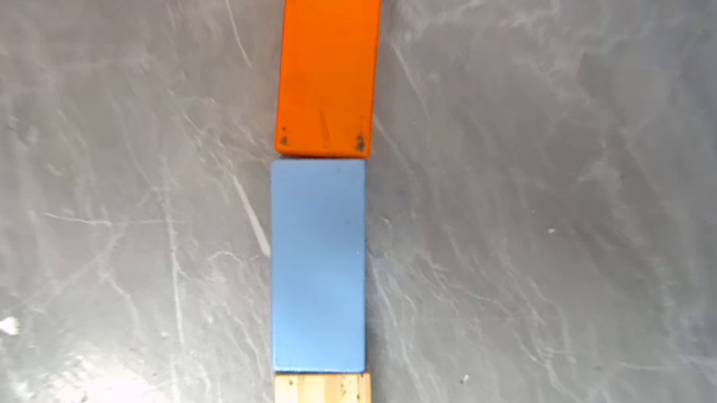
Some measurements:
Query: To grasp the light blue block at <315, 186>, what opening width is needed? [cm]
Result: 2.8 centimeters
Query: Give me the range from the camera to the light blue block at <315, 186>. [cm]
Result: 16.3 centimeters
